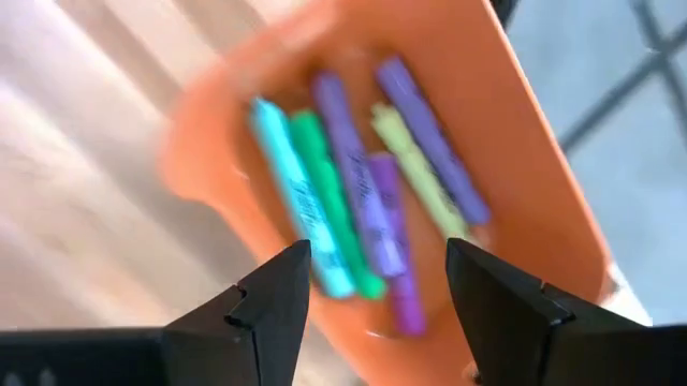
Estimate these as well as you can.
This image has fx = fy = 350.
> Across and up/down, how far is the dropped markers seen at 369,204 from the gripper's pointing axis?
Move 1 millimeter to the right and 21 millimeters down.
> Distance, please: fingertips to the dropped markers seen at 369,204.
The dropped markers seen at 369,204 is 92 millimeters away.
